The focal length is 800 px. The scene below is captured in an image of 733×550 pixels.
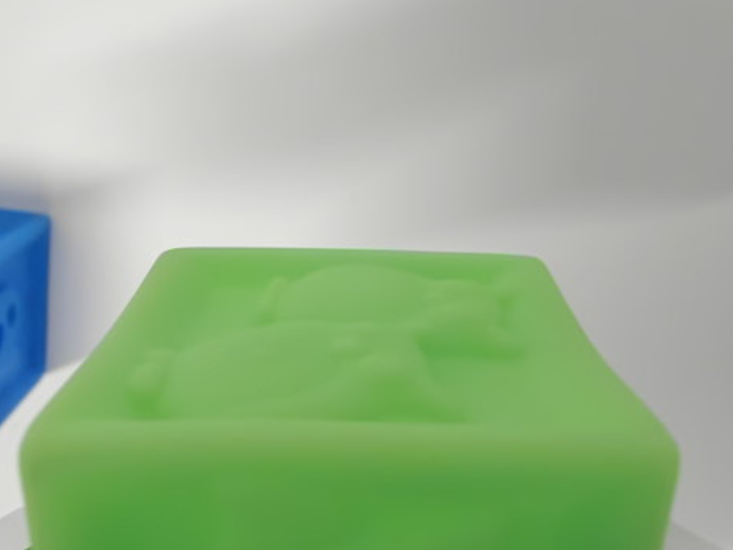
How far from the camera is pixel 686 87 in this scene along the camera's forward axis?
227 mm

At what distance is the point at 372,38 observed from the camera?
0.223 m

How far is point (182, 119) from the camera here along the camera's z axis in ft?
0.756

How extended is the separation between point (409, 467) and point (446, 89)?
0.568ft

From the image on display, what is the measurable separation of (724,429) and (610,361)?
45mm

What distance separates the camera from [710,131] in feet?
0.759

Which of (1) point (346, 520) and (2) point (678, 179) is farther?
(2) point (678, 179)

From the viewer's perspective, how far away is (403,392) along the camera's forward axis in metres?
0.076

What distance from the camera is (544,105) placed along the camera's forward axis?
0.751ft

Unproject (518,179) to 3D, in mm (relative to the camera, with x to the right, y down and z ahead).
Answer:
(45, -28, 236)

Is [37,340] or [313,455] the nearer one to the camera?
[313,455]

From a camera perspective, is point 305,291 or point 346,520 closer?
point 346,520

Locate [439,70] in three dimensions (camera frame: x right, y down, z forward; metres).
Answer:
(0.021, -0.058, 0.226)

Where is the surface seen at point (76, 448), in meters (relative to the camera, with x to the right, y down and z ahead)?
(-0.025, 0.015, 0.069)

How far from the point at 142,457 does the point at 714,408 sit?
0.764ft

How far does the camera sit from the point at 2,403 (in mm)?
226

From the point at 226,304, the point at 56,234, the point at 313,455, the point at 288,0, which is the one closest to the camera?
the point at 313,455

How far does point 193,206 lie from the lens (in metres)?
0.239

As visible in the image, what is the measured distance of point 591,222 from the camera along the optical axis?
24.0 cm

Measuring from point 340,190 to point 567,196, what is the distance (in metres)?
0.068

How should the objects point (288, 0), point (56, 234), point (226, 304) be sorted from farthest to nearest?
1. point (56, 234)
2. point (288, 0)
3. point (226, 304)

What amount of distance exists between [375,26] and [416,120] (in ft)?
0.095
